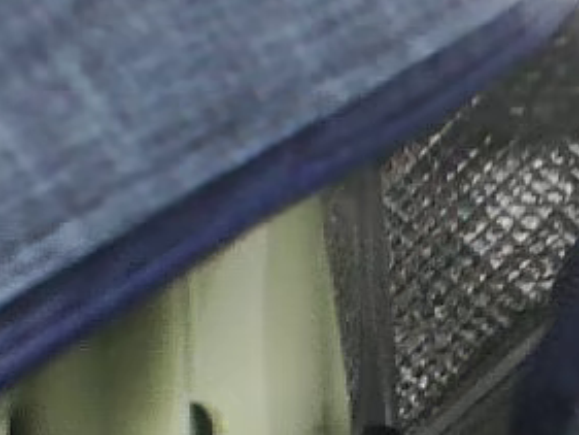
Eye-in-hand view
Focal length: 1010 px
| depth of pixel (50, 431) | 10.2 centimeters. |
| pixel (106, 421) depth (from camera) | 10.0 centimeters. |
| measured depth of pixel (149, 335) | 10.0 centimeters. |
